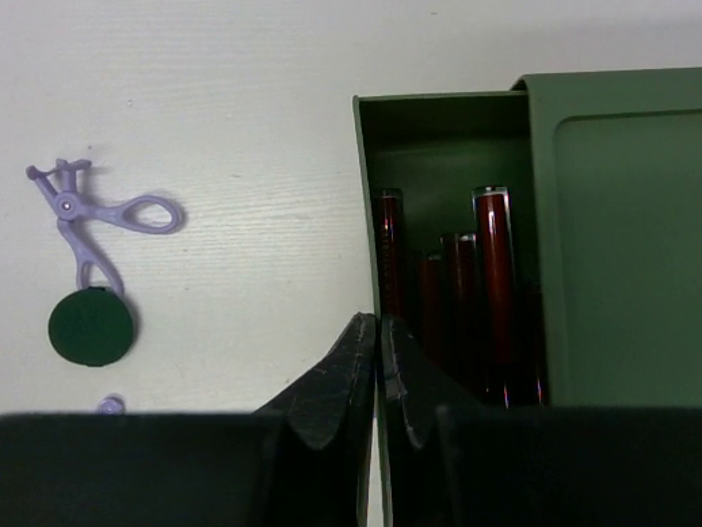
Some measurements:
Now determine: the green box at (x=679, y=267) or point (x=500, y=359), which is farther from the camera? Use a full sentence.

Between the green box at (x=679, y=267) and point (x=500, y=359), the more distant from the lens is point (x=500, y=359).

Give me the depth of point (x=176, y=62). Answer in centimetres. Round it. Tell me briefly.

The camera's distance to point (x=176, y=62) comes out to 35 centimeters.

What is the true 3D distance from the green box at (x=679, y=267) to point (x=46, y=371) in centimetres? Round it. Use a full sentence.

The 3D distance between the green box at (x=679, y=267) and point (x=46, y=371) comes to 37 centimeters.

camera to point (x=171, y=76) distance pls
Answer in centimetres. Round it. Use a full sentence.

Seen from the camera, point (x=171, y=76) lies at a depth of 35 centimeters.

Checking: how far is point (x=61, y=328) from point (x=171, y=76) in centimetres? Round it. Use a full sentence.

A string stretched from point (x=61, y=328) to point (x=171, y=76) would measure 18 centimeters.

